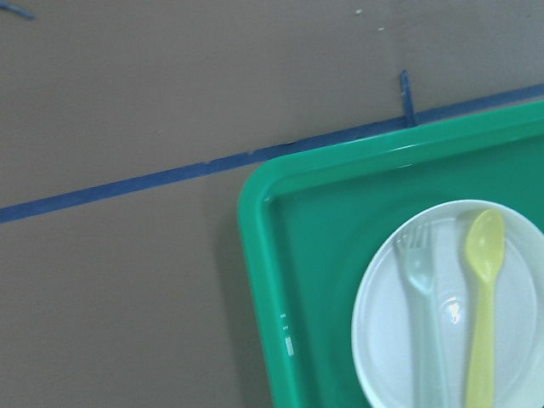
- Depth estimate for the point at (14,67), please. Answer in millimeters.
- 278 mm.
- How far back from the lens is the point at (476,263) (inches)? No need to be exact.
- 12 in.
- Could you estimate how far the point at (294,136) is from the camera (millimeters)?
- 304 mm.
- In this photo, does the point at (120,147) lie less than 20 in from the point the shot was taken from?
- Yes.
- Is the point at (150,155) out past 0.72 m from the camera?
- No.
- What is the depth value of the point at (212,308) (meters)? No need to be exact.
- 0.30 m.
